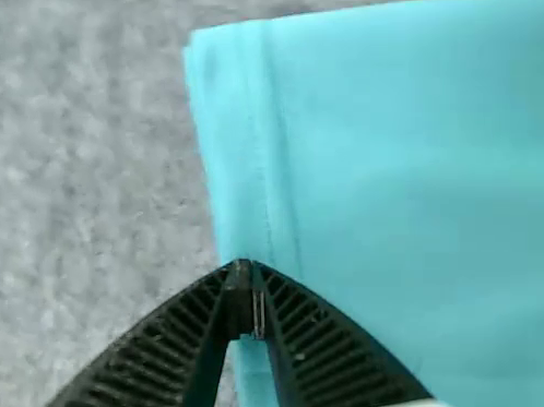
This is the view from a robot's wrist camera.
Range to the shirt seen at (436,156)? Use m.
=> Roughly 0.119 m from the viewpoint.
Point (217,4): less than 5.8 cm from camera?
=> nope
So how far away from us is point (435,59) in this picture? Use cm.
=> I'd estimate 11.9 cm.
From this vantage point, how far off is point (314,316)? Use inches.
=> The camera is 4.0 in from point (314,316).
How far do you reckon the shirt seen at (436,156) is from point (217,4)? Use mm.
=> I'd say 65 mm.
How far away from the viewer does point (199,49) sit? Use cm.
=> Depth: 12.3 cm.
